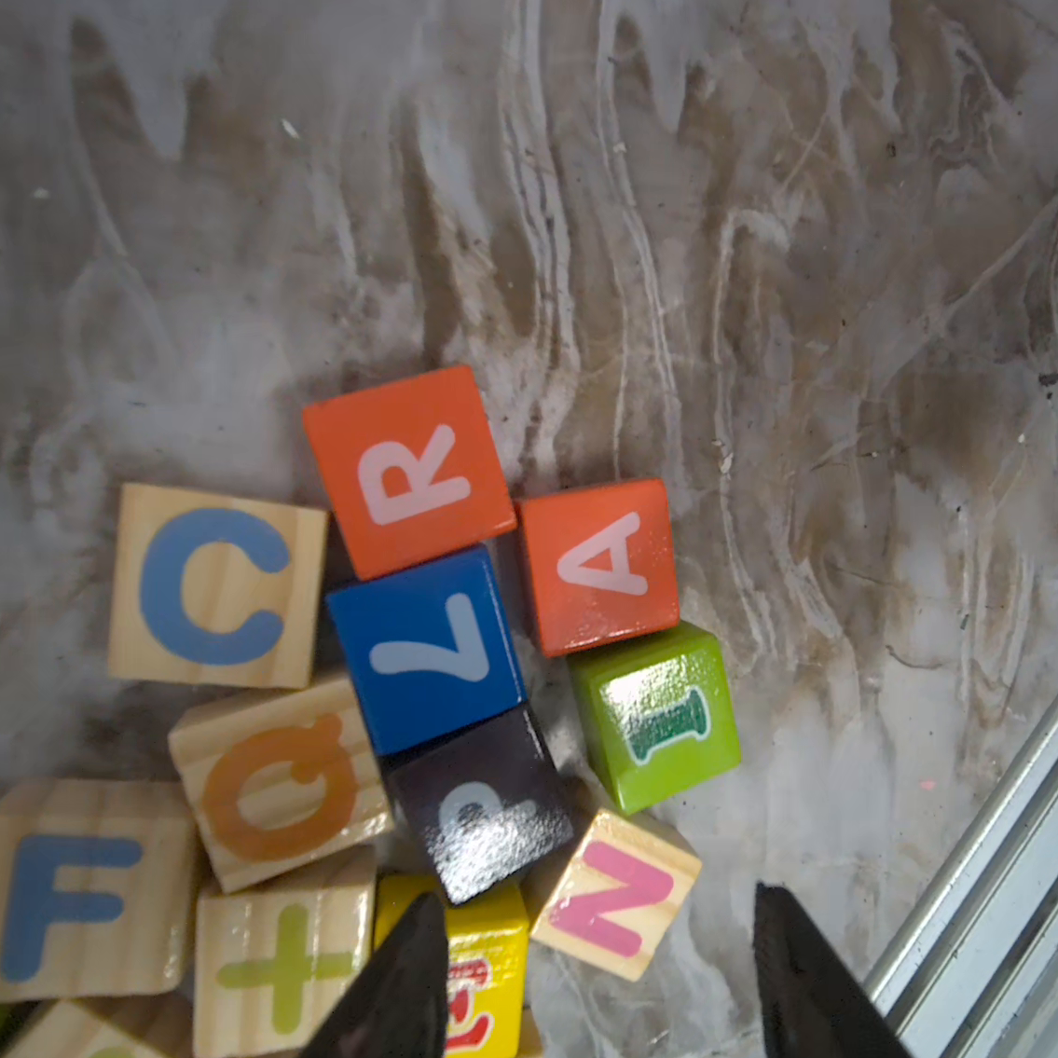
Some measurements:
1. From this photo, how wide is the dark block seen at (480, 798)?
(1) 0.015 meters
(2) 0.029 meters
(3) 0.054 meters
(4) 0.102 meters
2
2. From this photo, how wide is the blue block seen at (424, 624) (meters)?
0.029 meters.
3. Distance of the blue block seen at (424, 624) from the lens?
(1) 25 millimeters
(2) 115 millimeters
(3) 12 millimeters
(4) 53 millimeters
2
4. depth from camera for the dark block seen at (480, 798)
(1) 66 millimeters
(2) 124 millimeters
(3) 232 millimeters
2
